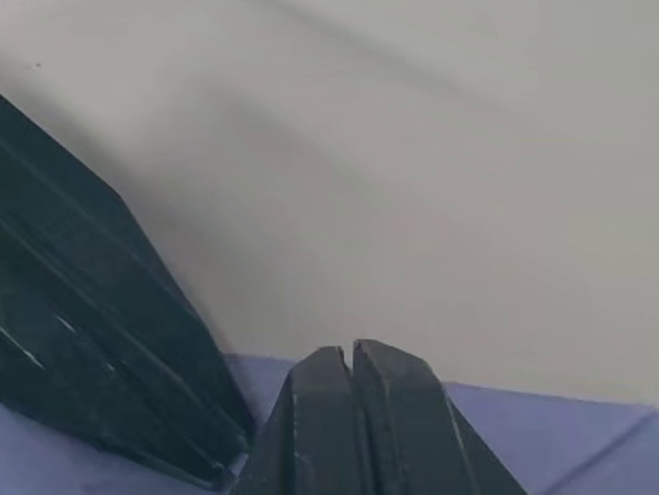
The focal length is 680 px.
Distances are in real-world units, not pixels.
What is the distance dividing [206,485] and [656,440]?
6.3 centimetres

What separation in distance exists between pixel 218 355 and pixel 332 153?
60 mm

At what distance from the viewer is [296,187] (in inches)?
5.28

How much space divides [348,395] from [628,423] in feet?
0.15

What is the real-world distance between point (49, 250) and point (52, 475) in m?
0.03

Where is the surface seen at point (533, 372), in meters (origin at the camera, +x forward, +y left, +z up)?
(0.103, -0.031, -0.019)

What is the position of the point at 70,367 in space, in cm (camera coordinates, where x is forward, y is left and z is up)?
(8.9, 3.5, -1.6)

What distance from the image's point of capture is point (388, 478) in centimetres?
6.4

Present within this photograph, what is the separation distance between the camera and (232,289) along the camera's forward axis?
0.377 ft

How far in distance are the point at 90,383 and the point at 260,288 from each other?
35mm

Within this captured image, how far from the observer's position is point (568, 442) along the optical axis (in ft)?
0.31

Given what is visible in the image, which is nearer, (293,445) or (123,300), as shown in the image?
(293,445)

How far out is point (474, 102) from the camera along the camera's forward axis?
0.15 m

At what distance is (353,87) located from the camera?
15.5 centimetres

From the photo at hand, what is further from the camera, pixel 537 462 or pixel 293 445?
pixel 537 462

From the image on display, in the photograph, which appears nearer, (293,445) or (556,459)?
(293,445)

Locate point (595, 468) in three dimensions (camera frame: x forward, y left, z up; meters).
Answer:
(0.093, -0.037, -0.030)

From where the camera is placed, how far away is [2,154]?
3.96 inches

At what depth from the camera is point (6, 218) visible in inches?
3.81

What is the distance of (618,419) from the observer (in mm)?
97

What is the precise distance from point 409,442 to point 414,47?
11.8cm
